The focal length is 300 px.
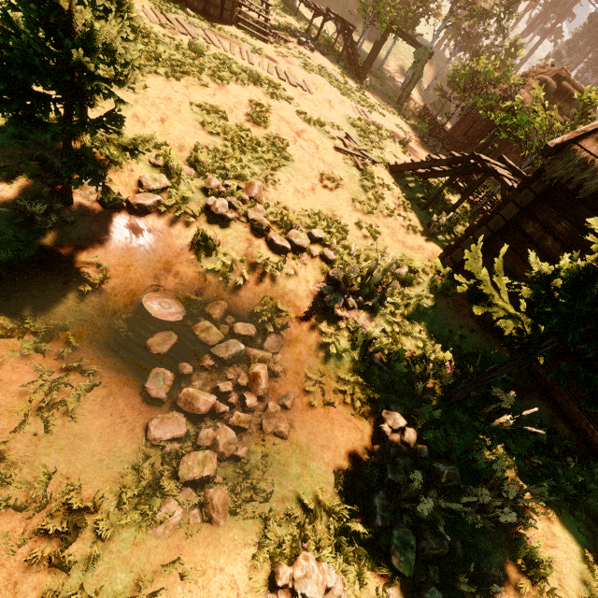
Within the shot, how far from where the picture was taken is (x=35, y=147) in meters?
5.39

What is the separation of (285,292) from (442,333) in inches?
151

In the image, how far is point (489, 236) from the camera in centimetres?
729

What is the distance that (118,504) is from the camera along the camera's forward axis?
3.61 metres

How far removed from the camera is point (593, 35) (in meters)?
44.7

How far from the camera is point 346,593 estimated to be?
12.3 feet

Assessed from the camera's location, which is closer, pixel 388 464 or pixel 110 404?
pixel 110 404

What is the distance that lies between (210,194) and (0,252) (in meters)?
3.76

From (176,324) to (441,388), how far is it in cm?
558

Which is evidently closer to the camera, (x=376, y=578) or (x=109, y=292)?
(x=376, y=578)

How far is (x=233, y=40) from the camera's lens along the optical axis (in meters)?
13.1

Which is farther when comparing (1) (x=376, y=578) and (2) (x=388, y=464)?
(2) (x=388, y=464)

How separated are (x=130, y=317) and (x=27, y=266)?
1596mm

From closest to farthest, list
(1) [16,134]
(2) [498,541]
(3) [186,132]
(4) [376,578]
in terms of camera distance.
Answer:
(4) [376,578]
(2) [498,541]
(1) [16,134]
(3) [186,132]

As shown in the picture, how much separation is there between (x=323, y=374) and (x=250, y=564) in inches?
125

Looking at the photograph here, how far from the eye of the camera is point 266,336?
6.22 m

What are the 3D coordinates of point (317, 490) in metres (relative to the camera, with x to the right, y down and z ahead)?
(0.28, 2.95, 4.62)

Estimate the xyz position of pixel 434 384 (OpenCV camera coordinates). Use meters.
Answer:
(2.70, 1.71, 5.98)

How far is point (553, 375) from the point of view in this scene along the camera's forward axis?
4543mm

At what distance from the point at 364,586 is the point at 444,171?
12.1 metres

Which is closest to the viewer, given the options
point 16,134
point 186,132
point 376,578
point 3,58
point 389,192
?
point 3,58

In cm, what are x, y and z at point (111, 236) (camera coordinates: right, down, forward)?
(-345, -114, 550)

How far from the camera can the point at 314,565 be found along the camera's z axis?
358 centimetres
